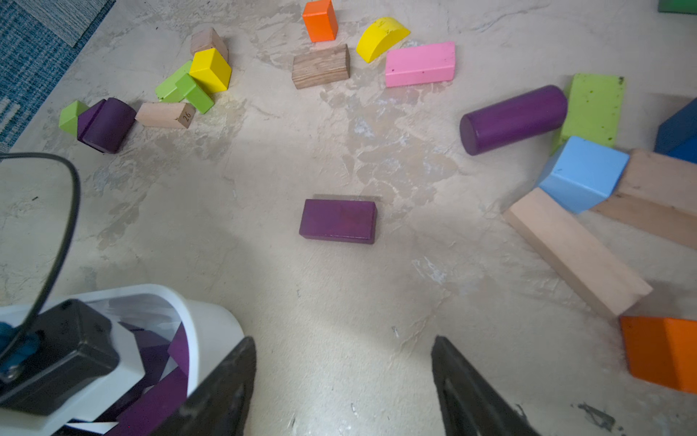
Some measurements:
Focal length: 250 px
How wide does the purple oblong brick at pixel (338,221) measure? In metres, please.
I'd put it at 0.031 m.
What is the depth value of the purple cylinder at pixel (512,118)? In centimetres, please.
I'd estimate 17.0 cm.
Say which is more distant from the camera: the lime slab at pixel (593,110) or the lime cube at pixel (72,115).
The lime cube is more distant.
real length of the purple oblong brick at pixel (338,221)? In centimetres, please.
Approximately 6.0 cm.
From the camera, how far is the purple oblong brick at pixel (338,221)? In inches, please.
Roughly 7.6 in.
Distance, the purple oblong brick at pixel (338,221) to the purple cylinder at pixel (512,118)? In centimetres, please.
Roughly 14.0 cm.
